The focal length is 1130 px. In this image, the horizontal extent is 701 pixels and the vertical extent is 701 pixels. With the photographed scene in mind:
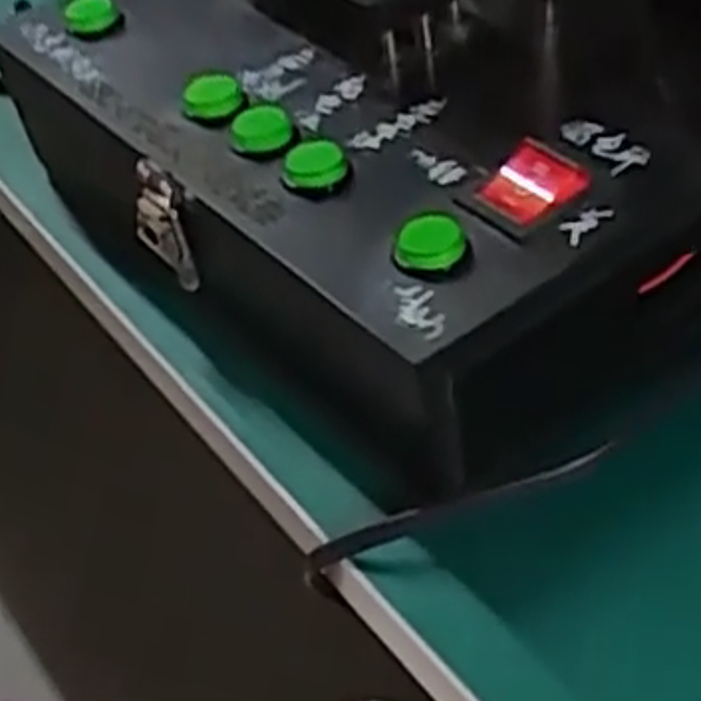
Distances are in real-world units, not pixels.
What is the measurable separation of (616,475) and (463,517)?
1.48 inches

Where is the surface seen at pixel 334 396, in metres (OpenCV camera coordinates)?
(-0.004, 0.012, 0.297)

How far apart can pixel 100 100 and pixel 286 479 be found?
4.84 inches

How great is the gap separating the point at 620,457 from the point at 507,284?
0.049 metres

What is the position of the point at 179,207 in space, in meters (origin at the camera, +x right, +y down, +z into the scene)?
(-0.044, -0.036, 0.306)

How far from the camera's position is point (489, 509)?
0.868ft

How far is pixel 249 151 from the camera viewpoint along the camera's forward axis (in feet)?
0.999

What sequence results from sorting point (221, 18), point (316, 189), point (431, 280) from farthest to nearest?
point (221, 18) > point (316, 189) > point (431, 280)

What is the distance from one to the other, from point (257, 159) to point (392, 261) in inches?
2.38

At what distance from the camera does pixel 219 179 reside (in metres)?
0.305

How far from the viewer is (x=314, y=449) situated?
29.9 centimetres

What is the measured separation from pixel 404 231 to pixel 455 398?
40 mm

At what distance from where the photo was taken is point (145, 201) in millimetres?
314

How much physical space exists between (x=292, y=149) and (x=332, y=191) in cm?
1.4

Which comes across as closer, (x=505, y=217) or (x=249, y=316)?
(x=505, y=217)

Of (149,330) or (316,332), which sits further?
(149,330)

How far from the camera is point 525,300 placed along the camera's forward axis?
25.0 centimetres

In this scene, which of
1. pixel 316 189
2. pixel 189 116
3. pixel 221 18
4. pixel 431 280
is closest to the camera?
pixel 431 280

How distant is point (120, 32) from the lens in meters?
0.364

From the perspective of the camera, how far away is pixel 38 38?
1.206ft

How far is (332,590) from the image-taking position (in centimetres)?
29.1

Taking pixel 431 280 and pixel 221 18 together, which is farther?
pixel 221 18

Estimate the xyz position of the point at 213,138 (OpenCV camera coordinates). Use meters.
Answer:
(-0.035, -0.055, 0.312)
